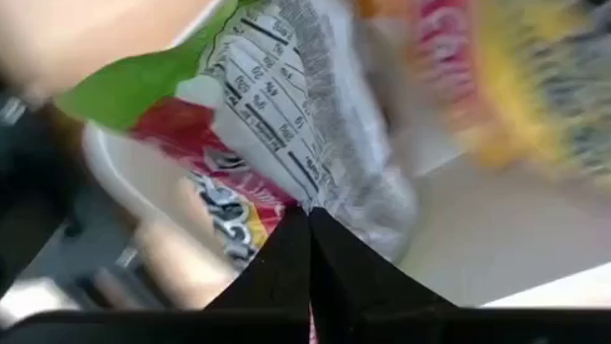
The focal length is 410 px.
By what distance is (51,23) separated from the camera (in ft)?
0.590

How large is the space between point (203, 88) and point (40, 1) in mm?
138

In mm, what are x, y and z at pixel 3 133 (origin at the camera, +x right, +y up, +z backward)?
(-163, 21, -202)

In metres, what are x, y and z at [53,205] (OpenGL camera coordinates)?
(-0.142, -0.019, -0.216)

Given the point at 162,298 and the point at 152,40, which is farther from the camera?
the point at 162,298

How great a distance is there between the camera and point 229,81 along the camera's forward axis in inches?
3.87

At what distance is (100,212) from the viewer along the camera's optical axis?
0.773ft

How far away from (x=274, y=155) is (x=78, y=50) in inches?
5.71

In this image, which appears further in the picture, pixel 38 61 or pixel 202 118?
pixel 38 61

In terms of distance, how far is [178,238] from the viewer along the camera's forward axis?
254 mm

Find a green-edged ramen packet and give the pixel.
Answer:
(299, 114)

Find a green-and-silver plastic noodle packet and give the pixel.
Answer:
(288,90)

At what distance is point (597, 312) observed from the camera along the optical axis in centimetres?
3.8

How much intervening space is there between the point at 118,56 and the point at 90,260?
14.5cm

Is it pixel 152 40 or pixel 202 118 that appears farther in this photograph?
pixel 152 40

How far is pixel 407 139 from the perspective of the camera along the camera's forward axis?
0.195 metres

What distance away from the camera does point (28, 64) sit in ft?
0.633

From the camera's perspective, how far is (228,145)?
9.9cm

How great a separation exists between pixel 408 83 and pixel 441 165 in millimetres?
49
